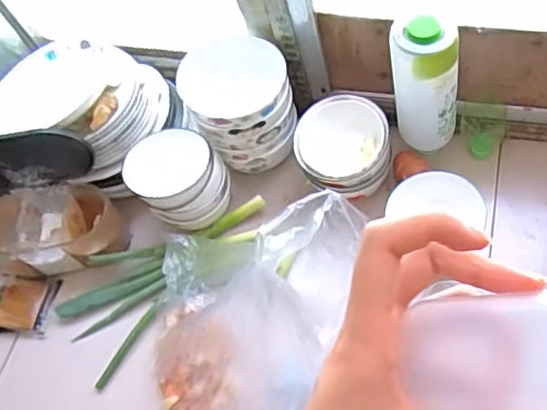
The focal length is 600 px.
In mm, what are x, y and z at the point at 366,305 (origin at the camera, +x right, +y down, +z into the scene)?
(38, 40, 239)

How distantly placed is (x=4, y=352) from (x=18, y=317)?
0.044 meters

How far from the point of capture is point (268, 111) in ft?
2.579

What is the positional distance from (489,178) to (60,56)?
604 millimetres

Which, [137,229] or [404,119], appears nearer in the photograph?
[404,119]

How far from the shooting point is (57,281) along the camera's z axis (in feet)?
2.896

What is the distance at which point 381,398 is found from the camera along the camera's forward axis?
9.27 inches

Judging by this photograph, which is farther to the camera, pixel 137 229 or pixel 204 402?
pixel 137 229

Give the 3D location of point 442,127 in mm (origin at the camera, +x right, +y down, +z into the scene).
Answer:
(223, -102, 761)

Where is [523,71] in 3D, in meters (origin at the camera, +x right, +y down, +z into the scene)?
(0.325, -0.175, 0.735)

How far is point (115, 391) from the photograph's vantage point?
796mm

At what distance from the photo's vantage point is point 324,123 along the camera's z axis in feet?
2.546

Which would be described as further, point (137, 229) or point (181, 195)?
point (137, 229)

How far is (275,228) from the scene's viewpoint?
1.654 feet

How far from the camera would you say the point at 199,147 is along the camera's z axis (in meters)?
0.826

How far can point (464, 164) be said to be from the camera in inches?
33.16

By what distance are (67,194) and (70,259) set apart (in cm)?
8.6

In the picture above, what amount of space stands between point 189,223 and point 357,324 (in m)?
0.600

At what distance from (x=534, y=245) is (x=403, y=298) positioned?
0.572m

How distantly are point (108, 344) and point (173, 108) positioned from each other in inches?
12.88

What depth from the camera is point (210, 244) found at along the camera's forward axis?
0.807m
